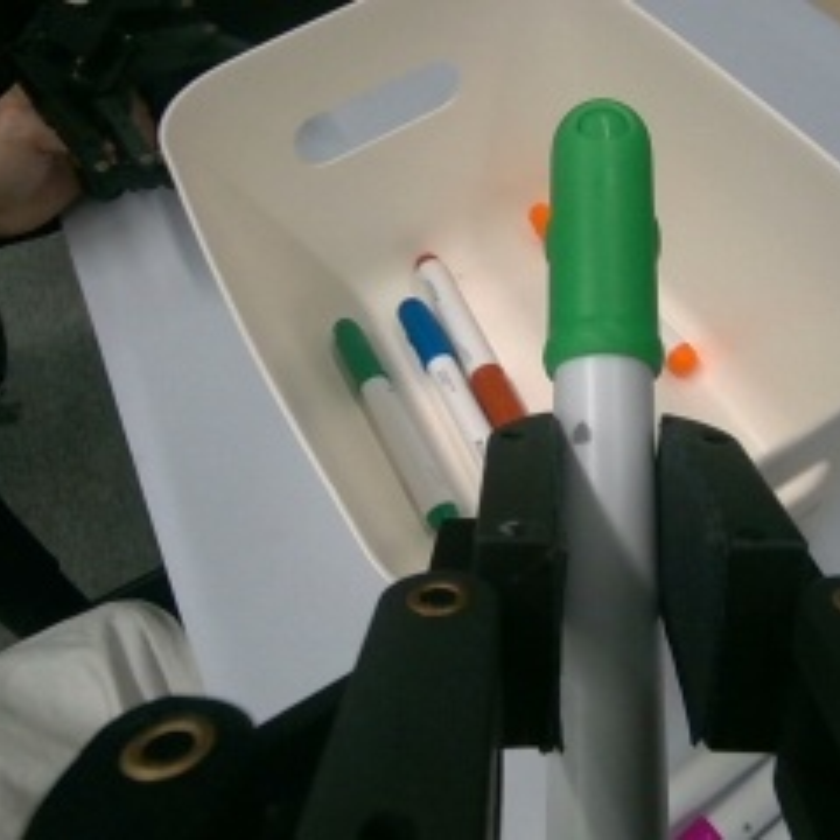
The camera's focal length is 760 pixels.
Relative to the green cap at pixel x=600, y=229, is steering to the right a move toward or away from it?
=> toward
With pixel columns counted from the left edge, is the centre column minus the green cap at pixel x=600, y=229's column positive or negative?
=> negative
